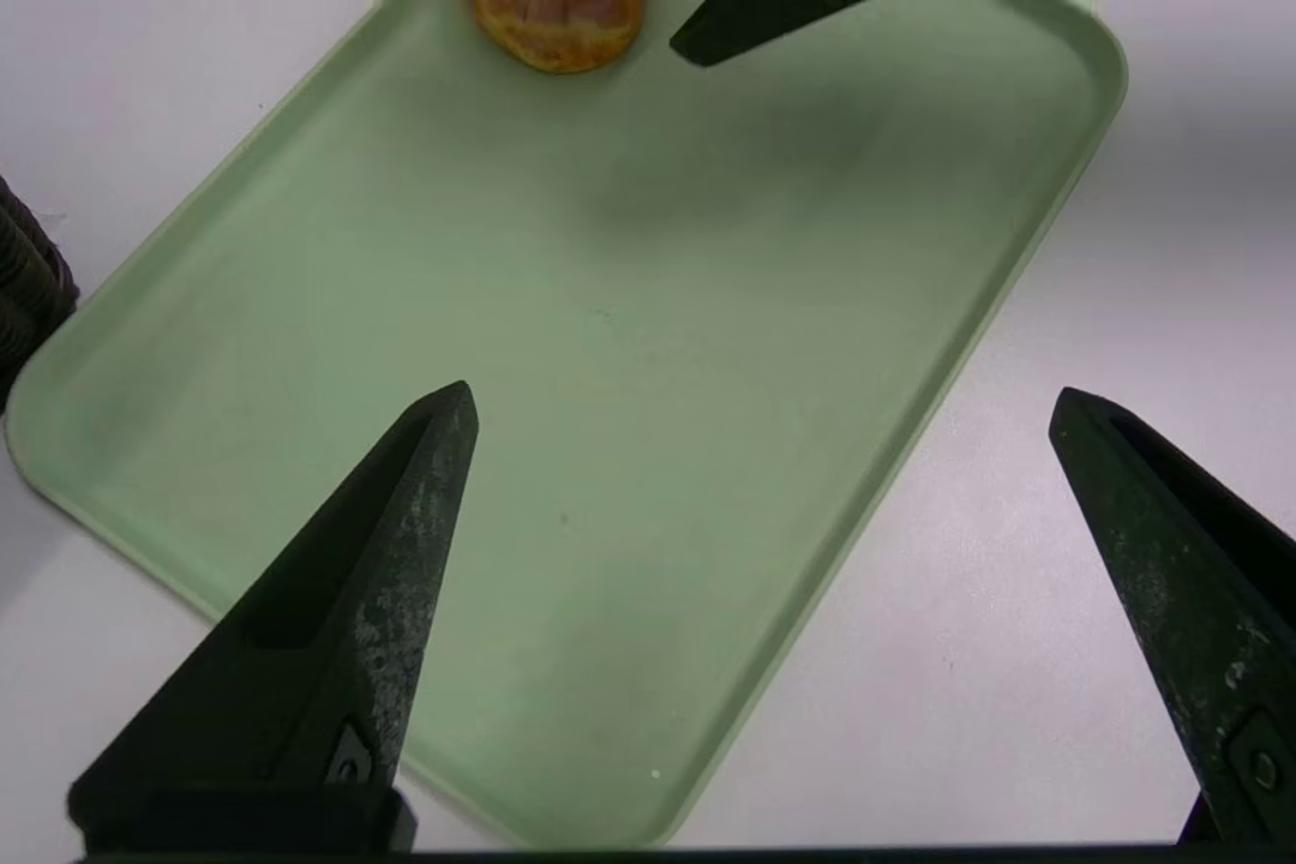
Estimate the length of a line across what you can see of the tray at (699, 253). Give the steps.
Physical size ≈ 27.0 cm
Edges: (278, 105), (887, 480)
Size in the image = sqrt((887 - 278)^2 + (480 - 105)^2) = 715 px
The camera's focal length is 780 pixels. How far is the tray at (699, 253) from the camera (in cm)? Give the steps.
Depth = focal length * physical size / size in the image = 780 * 27.0 / 715 = 29.5 cm
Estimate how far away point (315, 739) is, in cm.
6.9
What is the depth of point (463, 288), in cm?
28.7
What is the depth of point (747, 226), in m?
0.298
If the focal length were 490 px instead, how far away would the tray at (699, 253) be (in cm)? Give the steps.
Depth = focal length * physical size / size in the image = 490 * 27.0 / 715 = 18.5 cm
